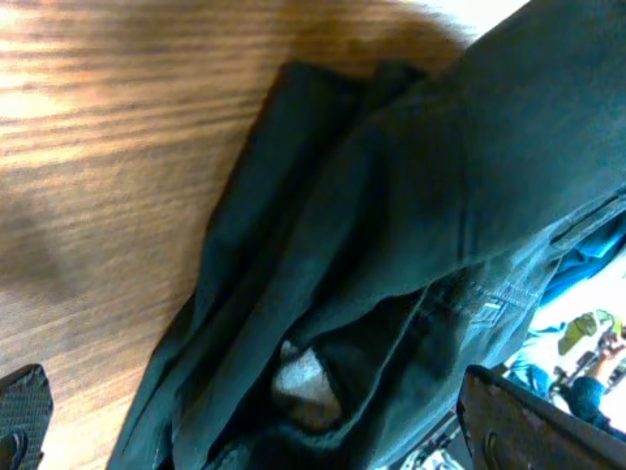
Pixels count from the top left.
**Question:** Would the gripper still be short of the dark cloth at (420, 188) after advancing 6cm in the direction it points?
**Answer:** Nope

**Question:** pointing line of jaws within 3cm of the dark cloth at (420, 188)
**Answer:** Nope

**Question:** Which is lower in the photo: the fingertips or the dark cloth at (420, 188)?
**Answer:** The fingertips

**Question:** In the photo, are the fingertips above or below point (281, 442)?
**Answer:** Above

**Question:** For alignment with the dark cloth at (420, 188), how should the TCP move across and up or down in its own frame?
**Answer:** Right by 4.2cm, up by 3.6cm

